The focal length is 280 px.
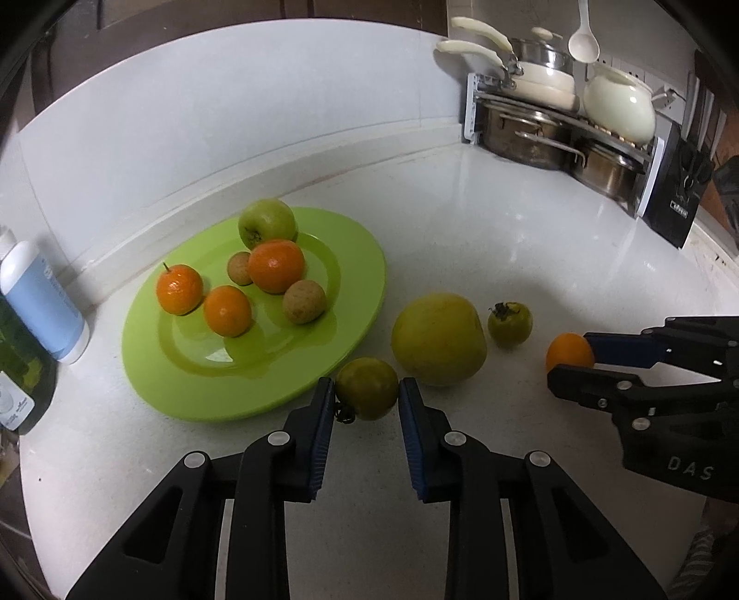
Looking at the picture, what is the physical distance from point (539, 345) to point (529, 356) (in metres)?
0.01

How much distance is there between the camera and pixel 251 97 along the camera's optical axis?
243mm

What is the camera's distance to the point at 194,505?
0.151ft

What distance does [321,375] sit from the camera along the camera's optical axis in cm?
14.2

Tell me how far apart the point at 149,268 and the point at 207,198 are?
108mm

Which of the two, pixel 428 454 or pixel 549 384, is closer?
pixel 428 454

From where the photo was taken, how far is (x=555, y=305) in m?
0.19

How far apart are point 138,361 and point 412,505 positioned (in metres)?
0.20

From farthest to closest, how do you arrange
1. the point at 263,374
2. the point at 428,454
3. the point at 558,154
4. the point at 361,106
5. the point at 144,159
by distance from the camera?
the point at 558,154 → the point at 361,106 → the point at 144,159 → the point at 263,374 → the point at 428,454

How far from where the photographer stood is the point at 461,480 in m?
0.06

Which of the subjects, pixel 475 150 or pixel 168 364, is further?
pixel 475 150

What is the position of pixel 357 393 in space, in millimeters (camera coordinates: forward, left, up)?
(114, 4, -33)

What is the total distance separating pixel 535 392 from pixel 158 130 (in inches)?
16.14

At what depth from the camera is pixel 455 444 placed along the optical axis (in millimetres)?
73

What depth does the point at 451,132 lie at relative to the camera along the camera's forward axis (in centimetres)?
48.1

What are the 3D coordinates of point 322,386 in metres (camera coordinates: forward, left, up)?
(0.111, 0.018, -0.029)

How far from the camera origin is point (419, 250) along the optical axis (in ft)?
0.79

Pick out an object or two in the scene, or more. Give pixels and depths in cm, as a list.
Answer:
- green plate (360, 286): 19.0 cm
- small green persimmon (367, 387): 11.4 cm
